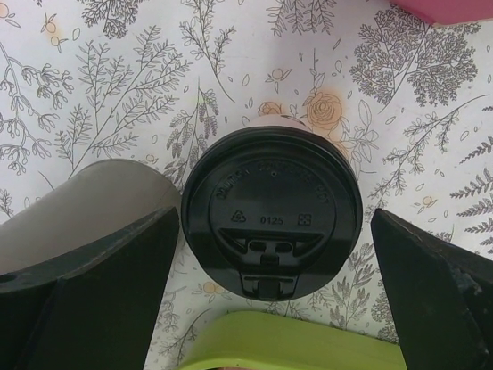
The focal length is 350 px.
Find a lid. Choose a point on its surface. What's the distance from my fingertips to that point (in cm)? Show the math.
Where the fingertips would meet: pixel (275, 216), depth: about 14.9 cm
Lid: pixel (272, 206), depth: about 16.1 cm
Ahead = object depth - fingertip depth = 16.1 - 14.9 = 1.2 cm
Right of the fingertips: about -0.1 cm
Down from the fingertips: about -0.3 cm
Total distance = sqrt(ahead^2 + right^2 + down^2) = sqrt(1.2^2 + (-0.1)^2 + (-0.3)^2) = 1.2 cm
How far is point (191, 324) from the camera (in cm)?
33.8
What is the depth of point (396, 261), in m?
0.121
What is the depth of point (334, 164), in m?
0.158
